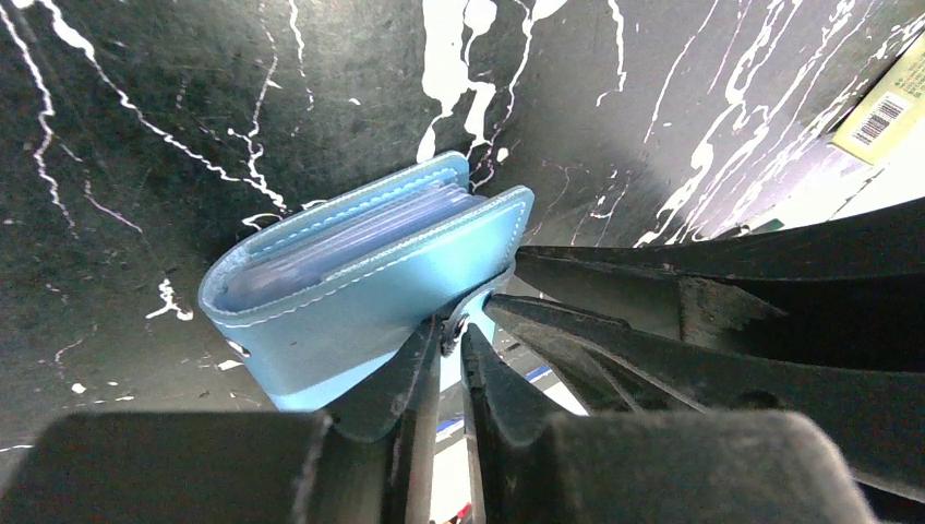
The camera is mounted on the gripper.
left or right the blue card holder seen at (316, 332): left
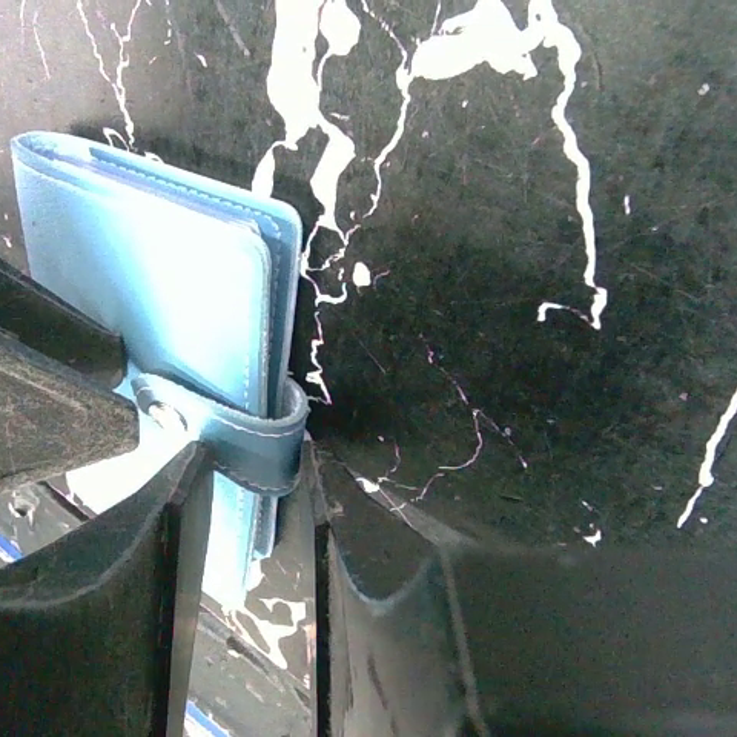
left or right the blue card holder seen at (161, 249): left
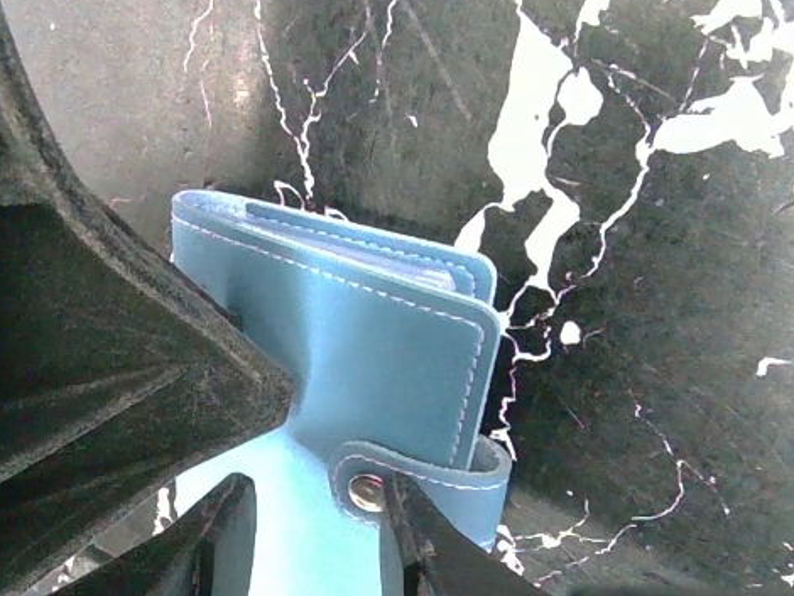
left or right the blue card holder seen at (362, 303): right
